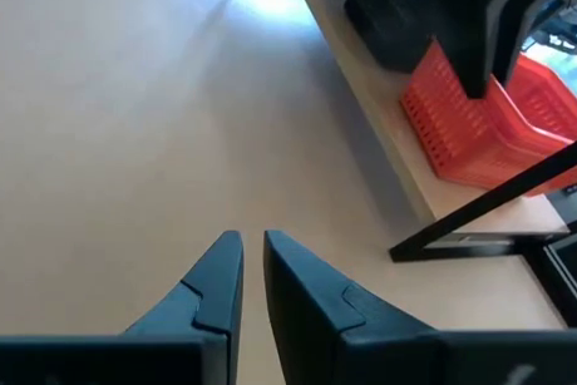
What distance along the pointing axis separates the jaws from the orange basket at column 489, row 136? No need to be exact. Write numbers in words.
sixteen centimetres
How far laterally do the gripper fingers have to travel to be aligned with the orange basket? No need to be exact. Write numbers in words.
right sixteen centimetres
